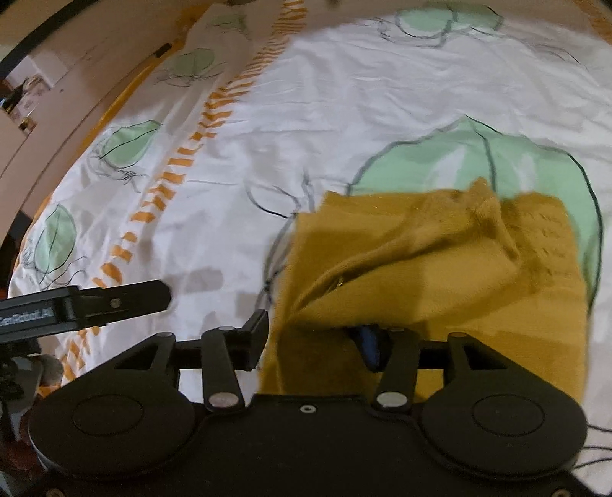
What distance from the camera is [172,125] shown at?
1.604ft

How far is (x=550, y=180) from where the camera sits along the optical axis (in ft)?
0.527

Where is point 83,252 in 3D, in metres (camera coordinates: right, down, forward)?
(-0.399, 0.000, 0.389)

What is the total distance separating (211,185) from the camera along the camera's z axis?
0.333 metres

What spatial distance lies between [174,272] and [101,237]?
0.263 metres

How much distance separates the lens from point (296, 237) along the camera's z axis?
238mm

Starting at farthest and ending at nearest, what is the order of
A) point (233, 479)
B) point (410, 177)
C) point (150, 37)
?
point (150, 37) → point (410, 177) → point (233, 479)

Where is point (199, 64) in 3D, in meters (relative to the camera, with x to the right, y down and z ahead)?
(-0.262, -0.445, 0.534)

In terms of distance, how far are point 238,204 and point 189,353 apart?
22.8 cm

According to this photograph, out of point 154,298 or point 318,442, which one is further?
point 154,298

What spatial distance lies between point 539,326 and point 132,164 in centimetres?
64.2

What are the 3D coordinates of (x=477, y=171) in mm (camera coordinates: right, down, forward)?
(136, -66, 197)

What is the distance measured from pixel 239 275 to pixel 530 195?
0.820 feet

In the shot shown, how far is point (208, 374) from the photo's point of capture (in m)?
0.067

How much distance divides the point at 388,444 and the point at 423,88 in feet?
1.177

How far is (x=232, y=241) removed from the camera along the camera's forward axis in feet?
0.887

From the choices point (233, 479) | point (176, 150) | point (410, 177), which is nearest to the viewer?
point (233, 479)

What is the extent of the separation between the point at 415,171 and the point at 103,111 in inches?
34.20

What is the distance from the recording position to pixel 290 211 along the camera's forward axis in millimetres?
264

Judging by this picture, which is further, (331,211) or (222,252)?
(222,252)

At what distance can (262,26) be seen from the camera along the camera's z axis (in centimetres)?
61.4

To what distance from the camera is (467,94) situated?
0.830 feet
